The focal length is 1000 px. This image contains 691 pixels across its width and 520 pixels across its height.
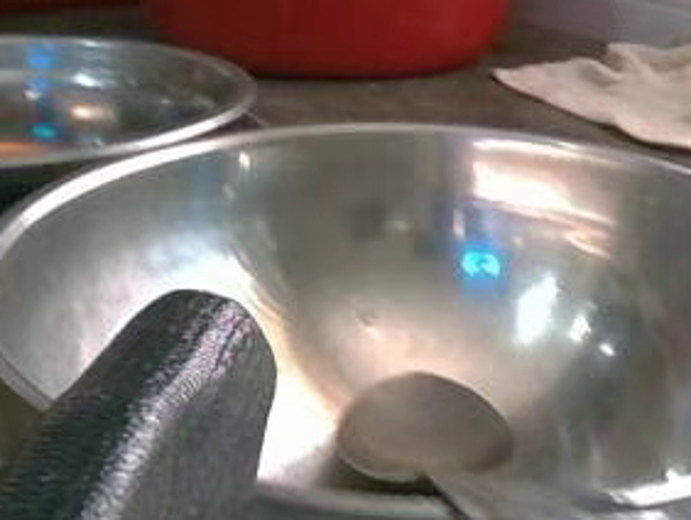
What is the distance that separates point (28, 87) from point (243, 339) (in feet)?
0.998

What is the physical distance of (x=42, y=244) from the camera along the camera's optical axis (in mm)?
177

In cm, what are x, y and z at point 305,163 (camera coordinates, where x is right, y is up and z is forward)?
(-0.8, 2.1, 21.8)

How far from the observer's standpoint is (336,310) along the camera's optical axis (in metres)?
0.222

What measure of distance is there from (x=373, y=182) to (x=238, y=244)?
3.3 cm

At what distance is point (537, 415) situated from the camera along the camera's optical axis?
20.9cm

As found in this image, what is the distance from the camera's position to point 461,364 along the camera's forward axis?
0.220 meters

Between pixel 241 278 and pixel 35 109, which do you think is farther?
pixel 35 109

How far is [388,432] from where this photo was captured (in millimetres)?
213

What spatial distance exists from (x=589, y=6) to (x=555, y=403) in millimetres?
538

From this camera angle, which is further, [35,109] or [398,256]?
[35,109]

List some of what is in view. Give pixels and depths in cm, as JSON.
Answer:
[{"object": "spoon", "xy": [422, 435], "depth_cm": 21.2}]

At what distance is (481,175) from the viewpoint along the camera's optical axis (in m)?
0.221

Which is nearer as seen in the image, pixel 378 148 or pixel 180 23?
pixel 378 148

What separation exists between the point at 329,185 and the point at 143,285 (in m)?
0.047

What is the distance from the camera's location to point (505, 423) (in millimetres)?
212

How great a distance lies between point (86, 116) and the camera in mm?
361

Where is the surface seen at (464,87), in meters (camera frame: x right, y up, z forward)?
(0.069, 0.098, 0.560)
